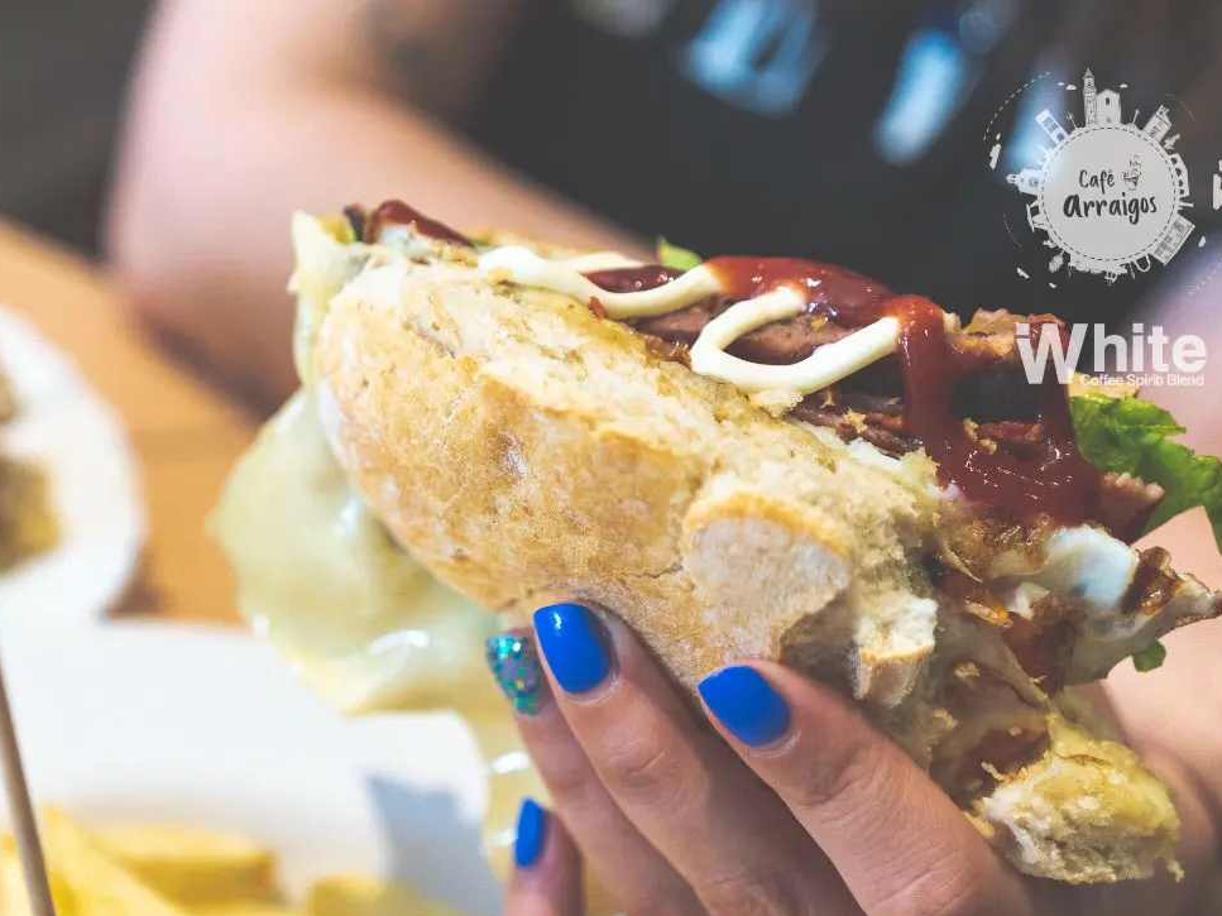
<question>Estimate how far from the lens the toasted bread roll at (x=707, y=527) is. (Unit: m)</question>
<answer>0.282 m.</answer>
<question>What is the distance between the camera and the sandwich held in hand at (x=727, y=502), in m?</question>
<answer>0.279 m.</answer>
